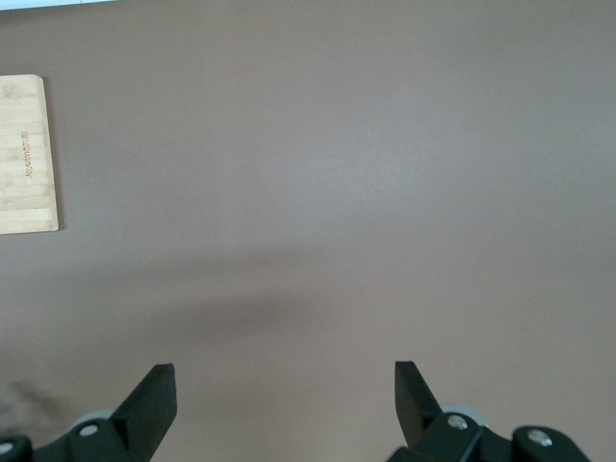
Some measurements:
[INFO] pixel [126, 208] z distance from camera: 58.7 centimeters
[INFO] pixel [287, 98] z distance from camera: 57.5 centimeters
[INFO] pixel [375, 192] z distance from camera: 58.4 centimeters
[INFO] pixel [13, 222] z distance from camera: 57.5 centimeters
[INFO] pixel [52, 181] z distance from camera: 57.5 centimeters
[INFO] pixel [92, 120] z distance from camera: 57.7 centimeters
